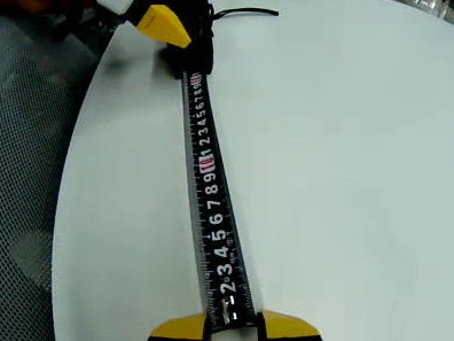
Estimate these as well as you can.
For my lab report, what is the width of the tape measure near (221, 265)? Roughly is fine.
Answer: Approx. 1 in.
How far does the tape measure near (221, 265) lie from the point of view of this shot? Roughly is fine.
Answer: Approx. 5 in.
